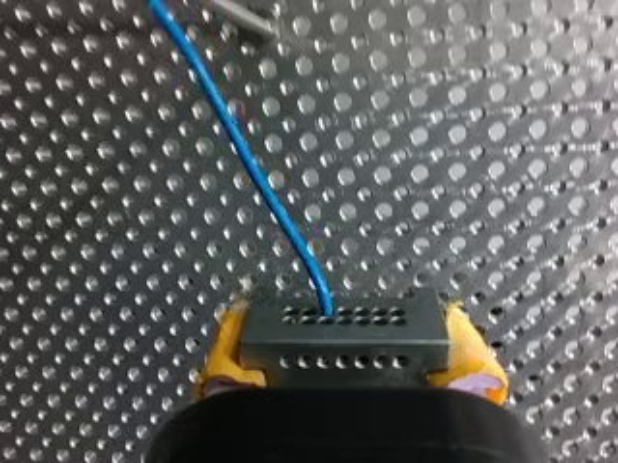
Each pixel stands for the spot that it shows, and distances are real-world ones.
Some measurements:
The direct distance between the spot at column 576, row 400 and the spot at column 26, row 184 works out to 0.344 m.
Looking through the camera, the spot at column 26, row 184 is about 0.360 m away.
The spot at column 84, row 357 appears at a camera distance of 0.376 m.
